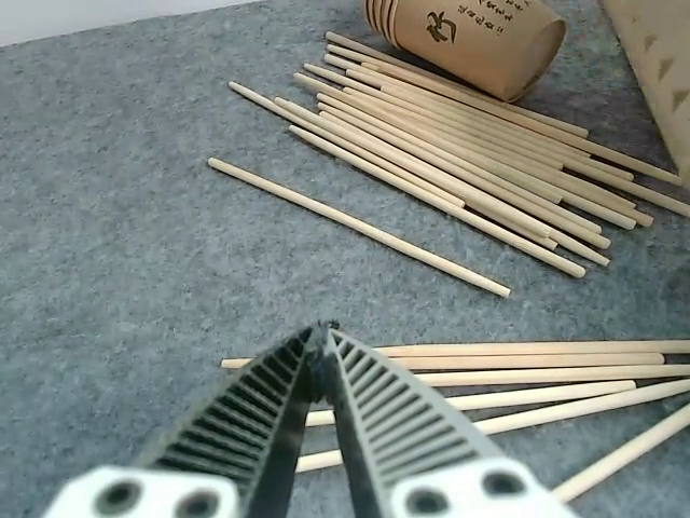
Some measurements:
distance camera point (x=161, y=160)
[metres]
I'd estimate 0.317 metres.
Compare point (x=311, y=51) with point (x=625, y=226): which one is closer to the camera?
It's point (x=625, y=226).
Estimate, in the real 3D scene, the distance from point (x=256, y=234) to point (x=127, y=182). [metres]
Around 0.100 metres, point to point.
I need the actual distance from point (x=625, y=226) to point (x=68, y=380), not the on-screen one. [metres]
0.285 metres or so.
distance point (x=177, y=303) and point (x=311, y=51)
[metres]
Around 0.224 metres.
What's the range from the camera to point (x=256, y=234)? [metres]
The camera is 0.272 metres from point (x=256, y=234).
